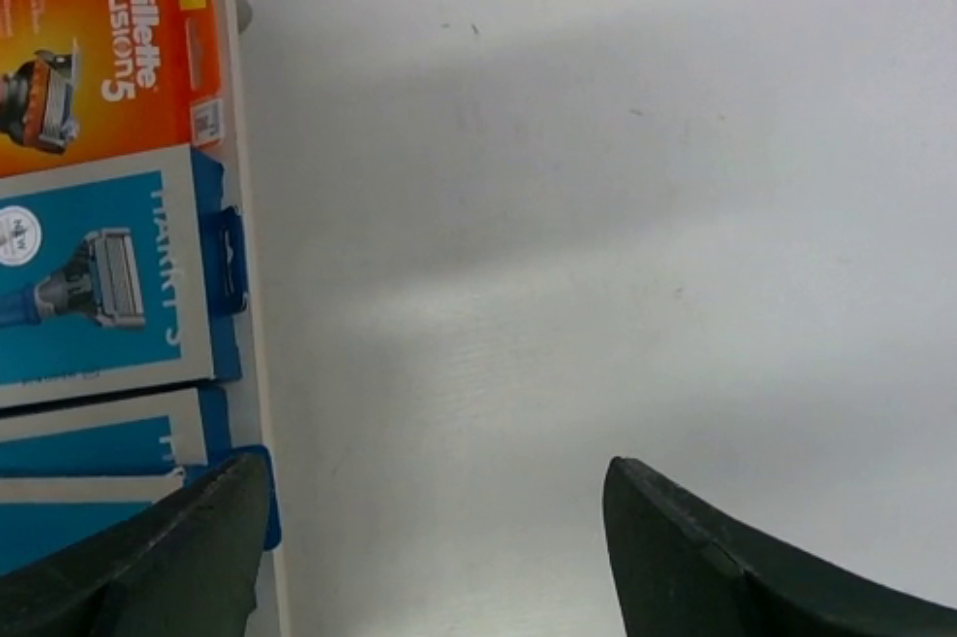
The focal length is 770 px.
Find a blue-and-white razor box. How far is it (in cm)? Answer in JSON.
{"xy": [82, 278], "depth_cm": 36.0}
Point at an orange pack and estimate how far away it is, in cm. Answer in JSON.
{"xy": [57, 68], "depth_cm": 37.5}
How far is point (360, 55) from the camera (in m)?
0.45
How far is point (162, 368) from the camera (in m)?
0.35
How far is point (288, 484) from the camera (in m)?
0.45
